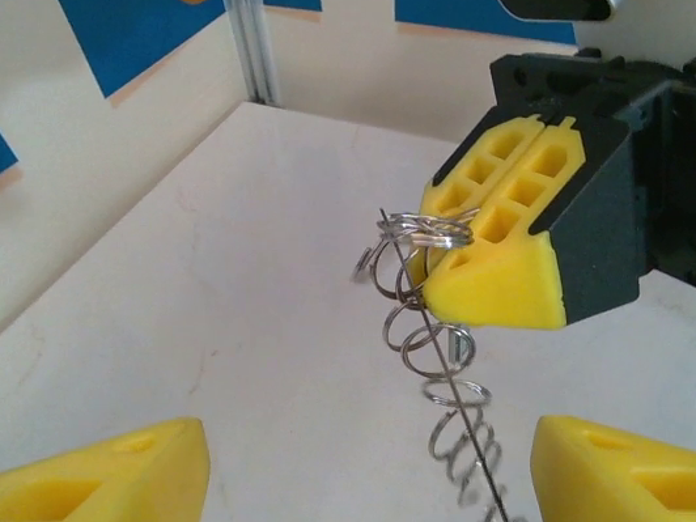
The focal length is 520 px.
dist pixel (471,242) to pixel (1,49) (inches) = 21
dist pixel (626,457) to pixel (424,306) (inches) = 3
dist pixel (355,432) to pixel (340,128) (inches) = 18
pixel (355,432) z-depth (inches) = 17
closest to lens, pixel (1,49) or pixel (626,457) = pixel (626,457)
